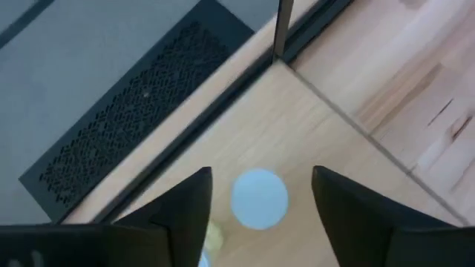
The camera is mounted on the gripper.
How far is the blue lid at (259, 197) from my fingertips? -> 1 cm
